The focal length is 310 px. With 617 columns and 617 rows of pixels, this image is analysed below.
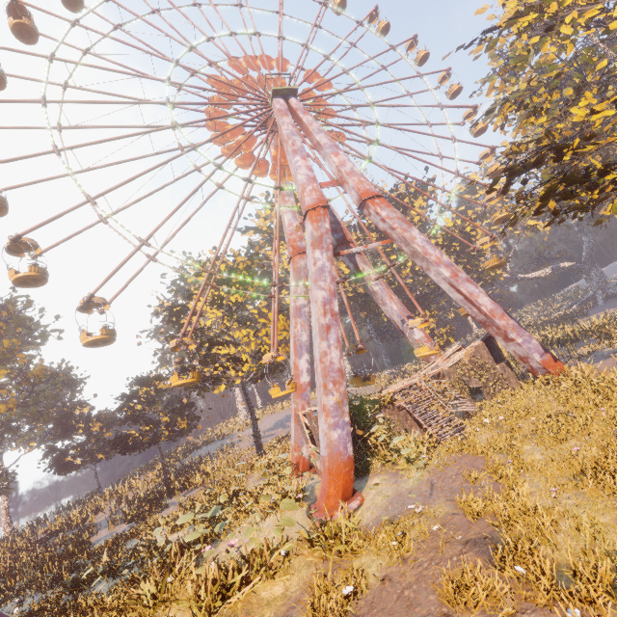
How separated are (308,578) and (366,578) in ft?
7.96

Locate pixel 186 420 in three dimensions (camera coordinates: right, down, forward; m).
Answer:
(-12.56, 11.56, 31.77)

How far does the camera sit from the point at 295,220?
2581 centimetres

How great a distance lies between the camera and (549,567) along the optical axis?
5.92 m

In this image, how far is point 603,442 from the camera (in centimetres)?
1050

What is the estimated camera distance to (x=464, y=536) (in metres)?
8.01

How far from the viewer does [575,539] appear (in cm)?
650

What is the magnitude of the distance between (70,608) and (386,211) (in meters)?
25.8

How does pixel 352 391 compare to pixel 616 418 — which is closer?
pixel 616 418

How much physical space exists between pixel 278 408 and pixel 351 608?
59.6m

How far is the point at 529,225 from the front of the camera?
171 ft

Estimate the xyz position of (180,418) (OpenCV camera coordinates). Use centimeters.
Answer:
(-1307, 1129, 3156)

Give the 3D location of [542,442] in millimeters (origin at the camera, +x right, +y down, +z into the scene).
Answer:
(9384, 5359, 12383)

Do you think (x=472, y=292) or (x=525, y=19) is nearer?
(x=525, y=19)

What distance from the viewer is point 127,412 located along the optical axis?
32.0 m

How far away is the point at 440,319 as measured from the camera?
74.6 meters

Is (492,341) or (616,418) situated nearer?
(616,418)

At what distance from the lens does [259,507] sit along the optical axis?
617 inches

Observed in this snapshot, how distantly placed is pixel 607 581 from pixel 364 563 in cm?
521

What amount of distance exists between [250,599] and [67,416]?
1701 inches

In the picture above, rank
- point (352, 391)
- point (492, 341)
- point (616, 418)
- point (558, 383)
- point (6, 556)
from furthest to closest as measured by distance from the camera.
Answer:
1. point (352, 391)
2. point (6, 556)
3. point (492, 341)
4. point (558, 383)
5. point (616, 418)

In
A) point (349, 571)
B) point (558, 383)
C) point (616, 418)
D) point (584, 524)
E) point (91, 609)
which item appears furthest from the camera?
point (558, 383)

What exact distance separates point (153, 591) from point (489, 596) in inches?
386
